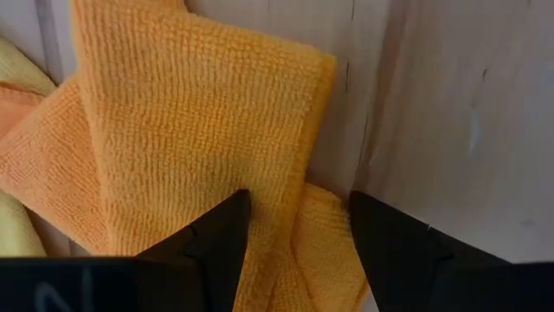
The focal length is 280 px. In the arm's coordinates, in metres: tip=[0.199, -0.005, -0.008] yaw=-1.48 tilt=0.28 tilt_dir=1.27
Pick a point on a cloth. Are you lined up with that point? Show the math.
Cloth: at (177, 124)
Spot straight below the gripper: (305, 207)
Offset right in the picture ≈ -0.043 m
Offset up in the picture ≈ 0.033 m
Picture right, in the arm's axes = (cos(yaw), sin(yaw)) = (cos(-1.48), sin(-1.48)) = (0.091, -0.996)
Picture up, in the arm's axes = (-sin(yaw), cos(yaw)) = (0.996, 0.091)
Move = offset right × picture right + offset up × picture up = -0.043 × (0.091, -0.996) + 0.033 × (0.996, 0.091) = (0.029, 0.046) m
Target = tip + move = (0.199, -0.005) + (0.029, 0.046) = (0.228, 0.041) m
Distance to move = √(0.029² + 0.046²) = 0.054 m
Lined up (within 0.02 m)? 0.054 ≥ 0.02, so no
